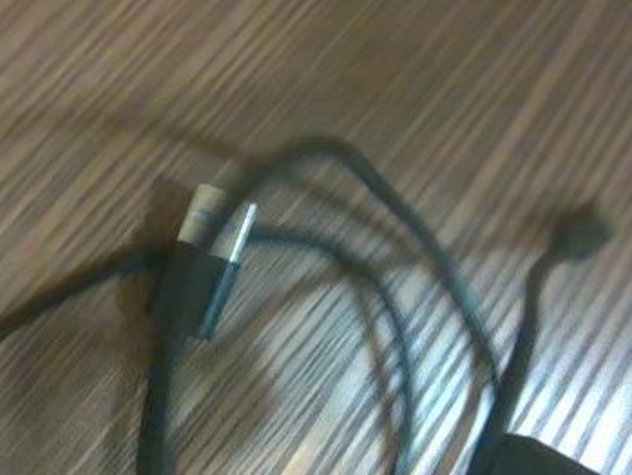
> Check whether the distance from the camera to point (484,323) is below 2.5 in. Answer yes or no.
No
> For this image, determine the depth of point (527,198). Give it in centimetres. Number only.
16.0
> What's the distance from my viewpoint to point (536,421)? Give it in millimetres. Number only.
159
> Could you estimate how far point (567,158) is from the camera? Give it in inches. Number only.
6.5
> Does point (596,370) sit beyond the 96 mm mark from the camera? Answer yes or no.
Yes
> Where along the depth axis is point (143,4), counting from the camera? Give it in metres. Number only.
0.122
